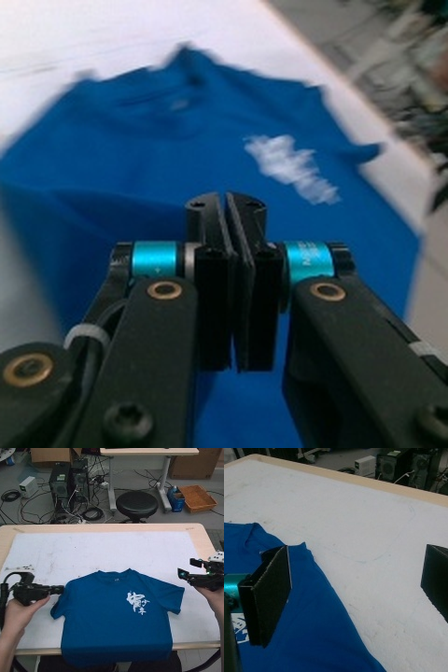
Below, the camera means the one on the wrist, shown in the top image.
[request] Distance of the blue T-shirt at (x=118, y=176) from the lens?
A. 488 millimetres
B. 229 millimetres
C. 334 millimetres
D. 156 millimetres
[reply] B.
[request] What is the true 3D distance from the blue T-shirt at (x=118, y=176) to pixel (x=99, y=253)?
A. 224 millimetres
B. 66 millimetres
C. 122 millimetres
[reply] B.
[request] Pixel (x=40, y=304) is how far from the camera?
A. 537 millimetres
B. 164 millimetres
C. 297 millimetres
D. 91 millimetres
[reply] B.
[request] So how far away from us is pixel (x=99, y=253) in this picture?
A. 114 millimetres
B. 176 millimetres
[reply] B.
